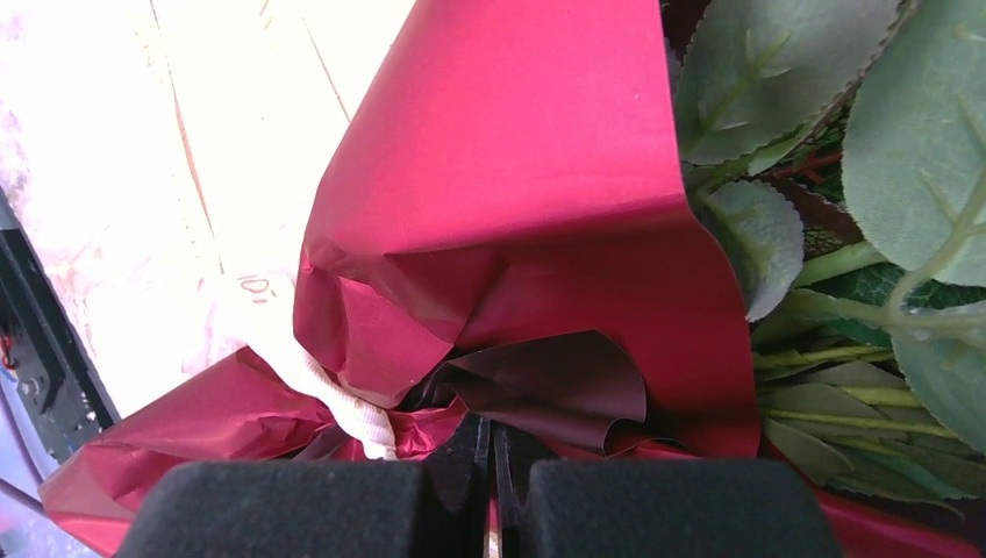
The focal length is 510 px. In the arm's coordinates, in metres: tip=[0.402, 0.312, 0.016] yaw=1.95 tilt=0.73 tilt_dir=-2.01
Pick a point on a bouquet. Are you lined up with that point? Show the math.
Bouquet: pixel (519, 291)
Spot straight below the gripper: (511, 395)
Error right in the picture ≈ 0.032 m
Error up in the picture ≈ 0.049 m
Picture right, in the arm's axes = (cos(yaw), sin(yaw)) = (cos(1.95), sin(1.95)) = (-0.370, 0.929)
Picture up, in the arm's axes = (-sin(yaw), cos(yaw)) = (-0.929, -0.370)
Move = error right · picture right + error up · picture up = 0.032 · (-0.370, 0.929) + 0.049 · (-0.929, -0.370) = (-0.057, 0.012) m
New position = tip + move = (0.402, 0.312) + (-0.057, 0.012) = (0.345, 0.324) m
Length of the move = √((-0.057)² + 0.012²) = 0.058 m
Lined up (within 0.02 m)? 0.058 ≥ 0.02, so no
